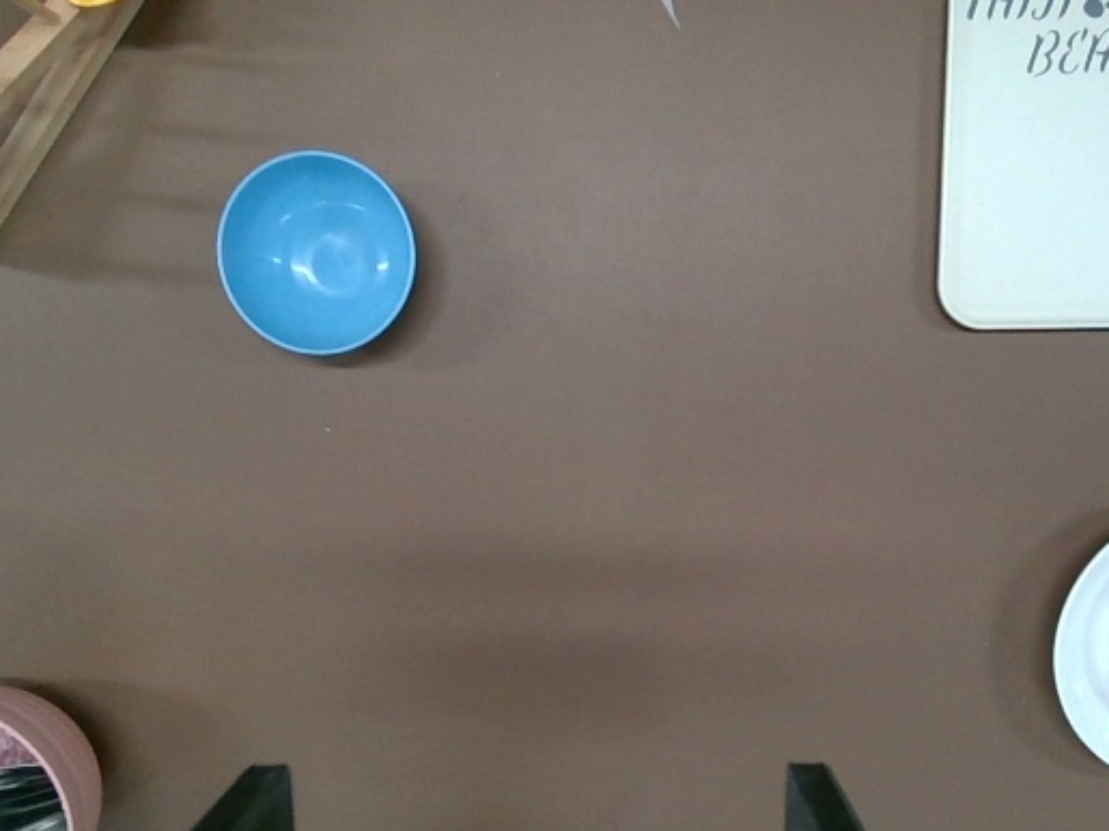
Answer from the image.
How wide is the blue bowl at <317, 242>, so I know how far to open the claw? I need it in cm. about 13.1cm
